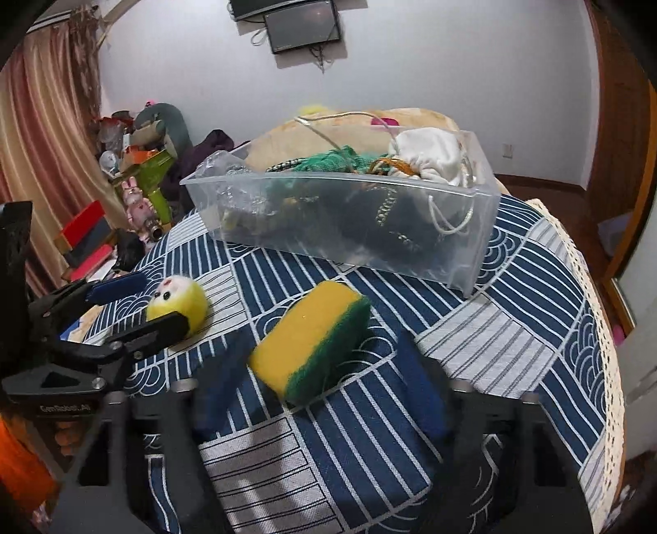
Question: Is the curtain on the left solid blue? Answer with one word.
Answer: No

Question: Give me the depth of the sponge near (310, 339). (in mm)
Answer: Depth: 112 mm.

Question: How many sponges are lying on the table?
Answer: Just one

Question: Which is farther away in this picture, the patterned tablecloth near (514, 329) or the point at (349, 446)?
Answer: The patterned tablecloth near (514, 329) is farther.

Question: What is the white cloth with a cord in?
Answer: The white cloth is in the clear plastic bin.

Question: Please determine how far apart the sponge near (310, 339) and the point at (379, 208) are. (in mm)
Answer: Somewhere around 83 mm.

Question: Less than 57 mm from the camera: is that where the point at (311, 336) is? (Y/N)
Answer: N

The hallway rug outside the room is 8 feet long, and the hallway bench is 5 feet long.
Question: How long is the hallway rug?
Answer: 8 feet

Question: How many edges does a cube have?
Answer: A cube has twelve edges.

